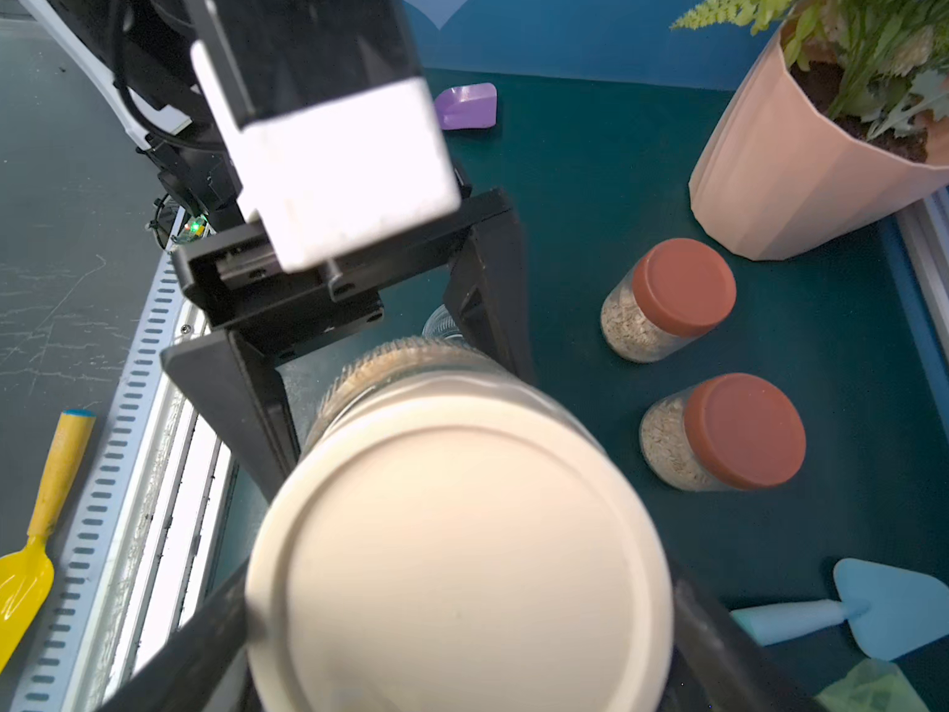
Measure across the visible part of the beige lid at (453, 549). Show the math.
True span ≈ 7.4 cm
Edge pixels: (254, 549), (662, 549)
Span in pixels = 662 − 254 = 408 px
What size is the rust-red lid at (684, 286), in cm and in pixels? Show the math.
True span ≈ 8.4 cm
Edge pixels: (651, 320), (718, 253)
Span in pixels = √((718 − 651)² + (320 − 253)²) = 95 px
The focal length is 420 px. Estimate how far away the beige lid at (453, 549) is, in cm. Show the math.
Distance = focal length × true span ÷ span in pixels = 420 × 7.4 ÷ 408 = 7.6 cm
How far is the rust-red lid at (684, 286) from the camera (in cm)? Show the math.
Distance = focal length × true span ÷ span in pixels = 420 × 8.4 ÷ 95 = 37.1 cm
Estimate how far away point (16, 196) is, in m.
0.509
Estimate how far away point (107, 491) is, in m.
0.397
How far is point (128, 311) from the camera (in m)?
0.460
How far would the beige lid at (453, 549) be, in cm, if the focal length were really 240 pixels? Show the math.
Distance = focal length × true span ÷ span in pixels = 240 × 7.4 ÷ 408 = 4.4 cm
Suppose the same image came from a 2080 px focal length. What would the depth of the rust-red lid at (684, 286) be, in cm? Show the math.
Distance = focal length × true span ÷ span in pixels = 2080 × 8.4 ÷ 95 = 183.9 cm
